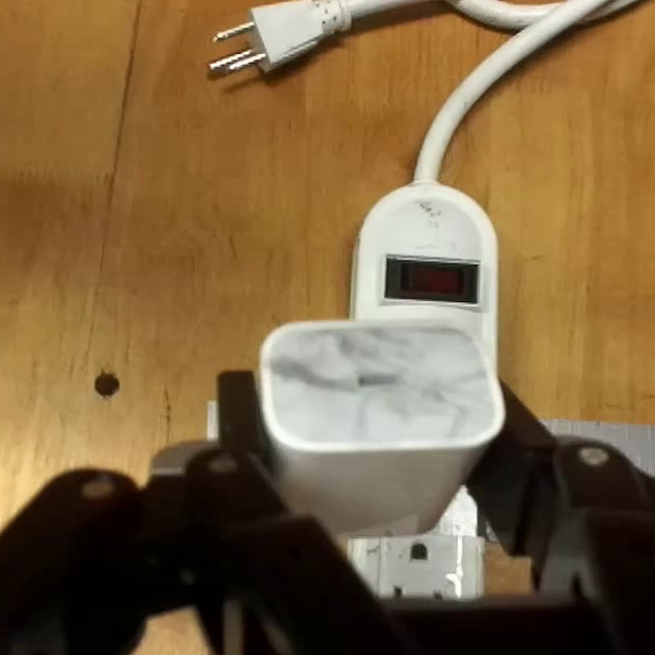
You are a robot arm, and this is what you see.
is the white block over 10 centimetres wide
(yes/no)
No

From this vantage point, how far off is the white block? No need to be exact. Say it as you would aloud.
Fourteen centimetres

